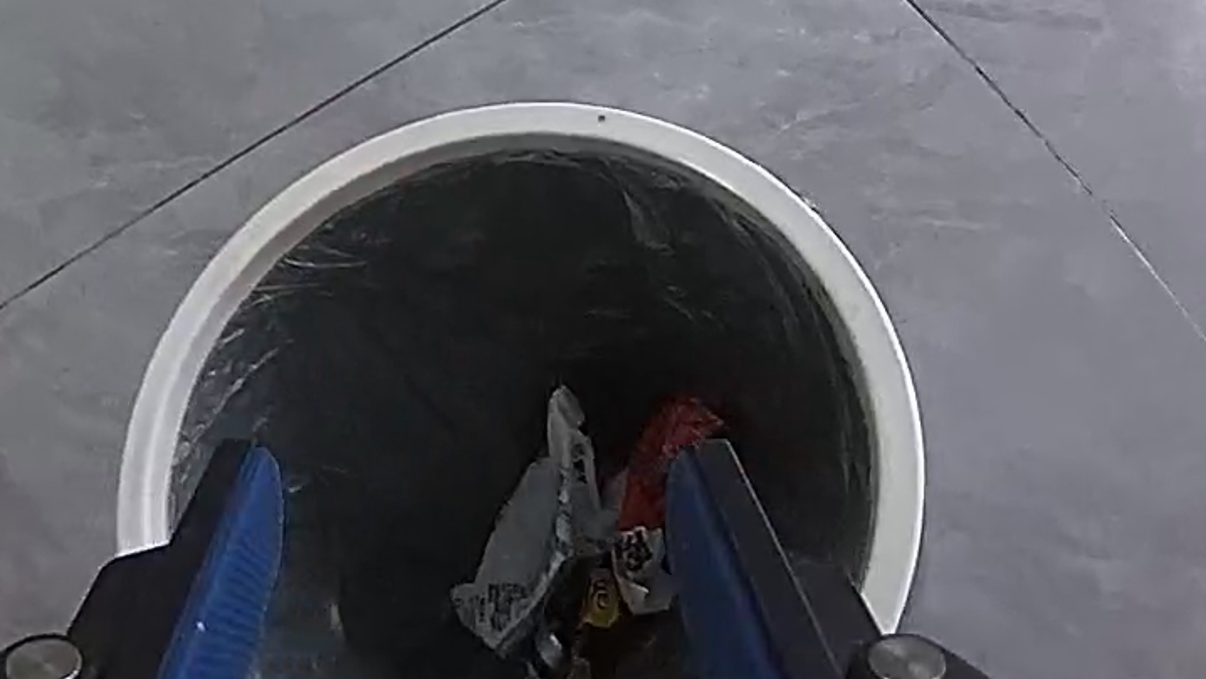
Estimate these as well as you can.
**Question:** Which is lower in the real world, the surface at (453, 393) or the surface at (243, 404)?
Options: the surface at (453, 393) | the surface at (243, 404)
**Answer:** the surface at (453, 393)

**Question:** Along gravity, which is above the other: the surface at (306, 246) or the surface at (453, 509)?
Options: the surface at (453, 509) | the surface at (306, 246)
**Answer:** the surface at (306, 246)

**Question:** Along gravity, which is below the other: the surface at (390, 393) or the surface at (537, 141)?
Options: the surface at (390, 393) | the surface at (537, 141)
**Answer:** the surface at (390, 393)

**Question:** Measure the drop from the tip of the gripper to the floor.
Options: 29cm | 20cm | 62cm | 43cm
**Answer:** 43cm

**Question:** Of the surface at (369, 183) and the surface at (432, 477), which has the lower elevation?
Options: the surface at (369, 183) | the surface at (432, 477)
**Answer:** the surface at (432, 477)

